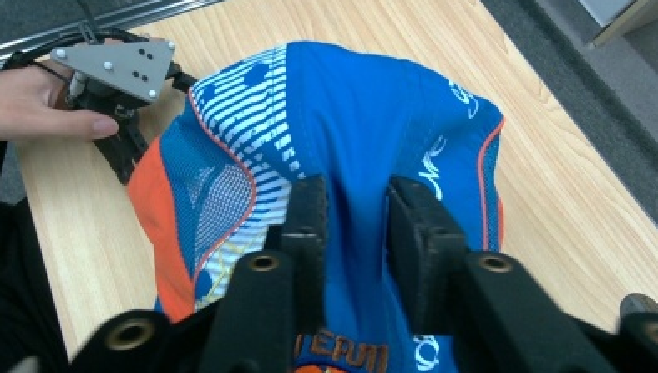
[request] Quick one: depth of pixel 96,71? Measure in millimetres.
[reply] 257
[request] What's the range from the camera to pixel 42,79? Measure in millimetres.
[reply] 295
[request] How much distance separates the camera from pixel 528,81? Measure in millimetres.
[reply] 465
